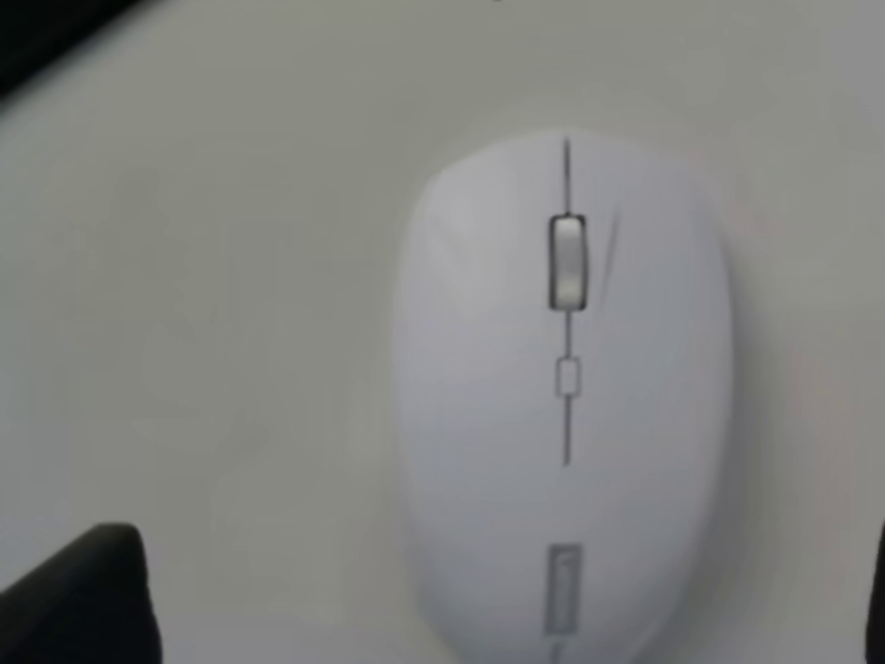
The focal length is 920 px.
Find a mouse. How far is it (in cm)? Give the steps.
Position in the image: (563, 319)
Edge pixels: (394, 396), (730, 396)
Apparent size = 730 − 394 = 336 px
Actual size ≈ 5.7 cm
Depth = focal length × actual size ÷ apparent size = 920 × 5.7 ÷ 336 = 15.6 cm
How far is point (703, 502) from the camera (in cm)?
15.6
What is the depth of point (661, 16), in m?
0.171
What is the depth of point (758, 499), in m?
0.187
